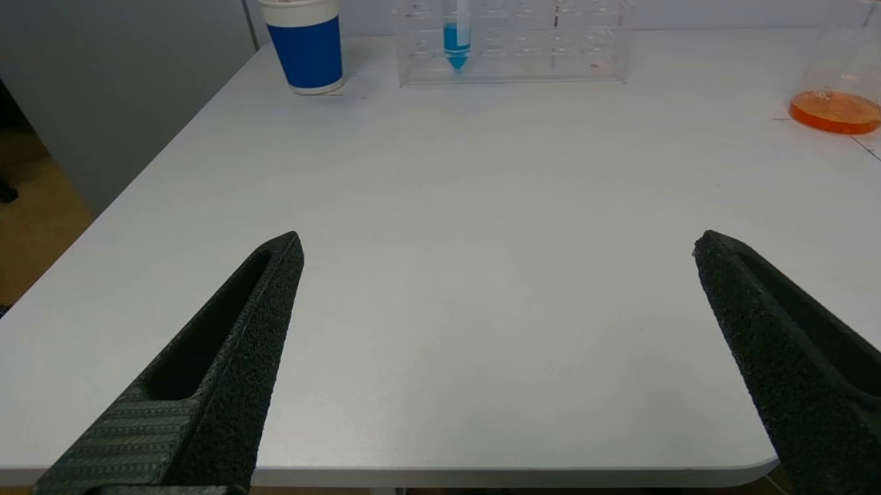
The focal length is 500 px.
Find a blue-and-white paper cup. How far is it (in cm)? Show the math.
Location: (306, 36)
Edge pixels: (271, 41), (339, 37)
Size in pixels = √((339 - 271)² + (41 - 37)²) = 68 px
True size ≈ 6.6 cm
Distance = focal length × true size / size in pixels = 500 × 6.6 / 68 = 48.5 cm
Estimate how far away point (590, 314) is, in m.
0.277
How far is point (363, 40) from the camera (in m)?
0.669
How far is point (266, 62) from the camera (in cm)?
61.9
